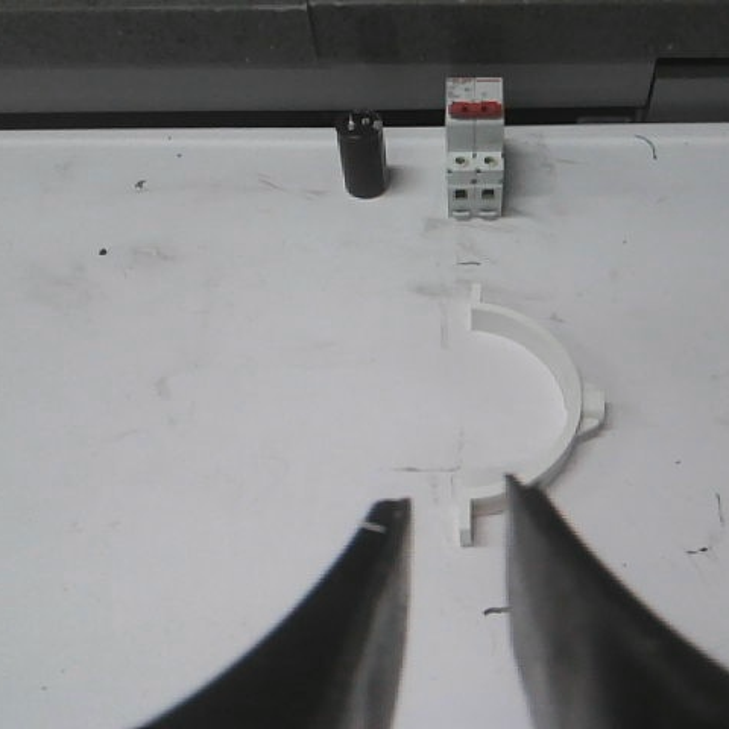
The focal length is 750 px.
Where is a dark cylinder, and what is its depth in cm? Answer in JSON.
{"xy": [359, 128], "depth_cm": 46.4}
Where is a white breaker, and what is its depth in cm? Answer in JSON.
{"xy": [474, 99], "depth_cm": 44.7}
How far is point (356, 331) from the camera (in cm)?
43.6
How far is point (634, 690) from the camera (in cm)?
6.5
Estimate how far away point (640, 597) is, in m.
0.342
